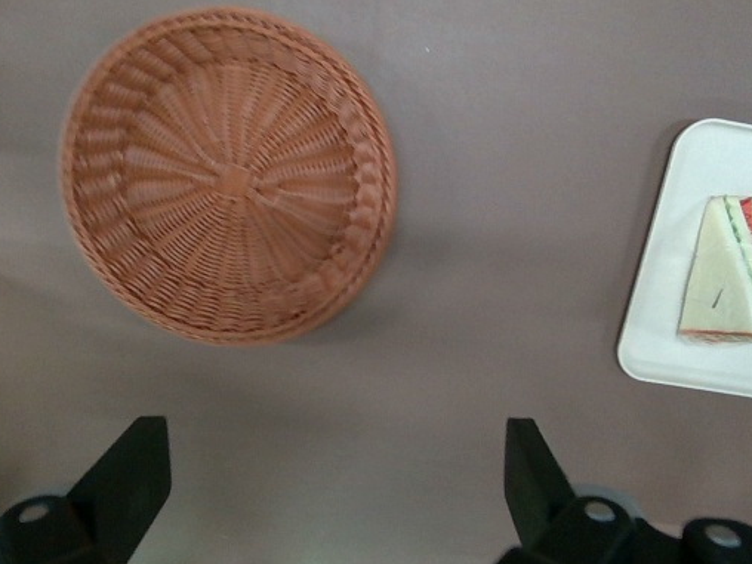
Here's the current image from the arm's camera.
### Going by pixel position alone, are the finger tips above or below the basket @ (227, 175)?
below

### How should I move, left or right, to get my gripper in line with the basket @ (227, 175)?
left

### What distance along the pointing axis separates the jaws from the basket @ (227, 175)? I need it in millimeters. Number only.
386

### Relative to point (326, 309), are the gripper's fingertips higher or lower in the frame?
lower

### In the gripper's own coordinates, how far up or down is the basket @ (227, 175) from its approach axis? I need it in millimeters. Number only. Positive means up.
52

